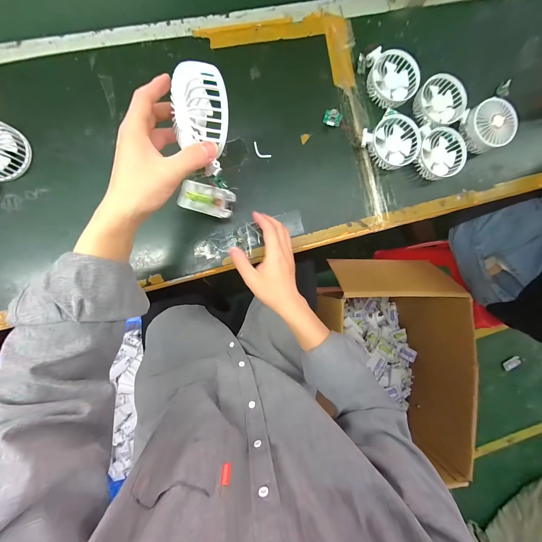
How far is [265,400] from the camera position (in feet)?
1.298

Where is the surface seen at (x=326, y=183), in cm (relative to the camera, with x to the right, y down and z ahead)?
(10.4, -16.3, 43.1)

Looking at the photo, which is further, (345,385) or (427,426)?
(427,426)

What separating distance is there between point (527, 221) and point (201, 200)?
0.802m

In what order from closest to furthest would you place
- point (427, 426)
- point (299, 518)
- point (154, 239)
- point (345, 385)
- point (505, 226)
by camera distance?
point (299, 518), point (345, 385), point (154, 239), point (505, 226), point (427, 426)

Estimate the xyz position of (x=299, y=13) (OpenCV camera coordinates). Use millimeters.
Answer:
(53, -472, 423)

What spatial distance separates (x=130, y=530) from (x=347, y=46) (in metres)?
0.732

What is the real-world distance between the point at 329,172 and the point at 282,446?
449 millimetres

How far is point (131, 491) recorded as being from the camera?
22.6 cm

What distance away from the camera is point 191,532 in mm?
207

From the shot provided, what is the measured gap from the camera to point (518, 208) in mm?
609

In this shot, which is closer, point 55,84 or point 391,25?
point 55,84

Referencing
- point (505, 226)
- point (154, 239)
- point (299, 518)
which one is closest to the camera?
point (299, 518)

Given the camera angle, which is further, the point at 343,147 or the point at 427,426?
the point at 427,426

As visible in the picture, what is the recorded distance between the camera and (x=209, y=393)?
0.407 m

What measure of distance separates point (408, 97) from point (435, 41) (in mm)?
142

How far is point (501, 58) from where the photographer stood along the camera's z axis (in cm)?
46.6

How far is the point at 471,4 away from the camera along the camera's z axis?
1.479 ft

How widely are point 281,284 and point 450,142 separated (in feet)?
1.401

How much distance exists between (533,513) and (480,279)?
1.446 m

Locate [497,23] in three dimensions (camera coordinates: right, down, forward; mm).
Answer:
(447, -488, 457)

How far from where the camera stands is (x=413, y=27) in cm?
44.5

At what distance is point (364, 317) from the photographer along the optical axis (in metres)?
0.941
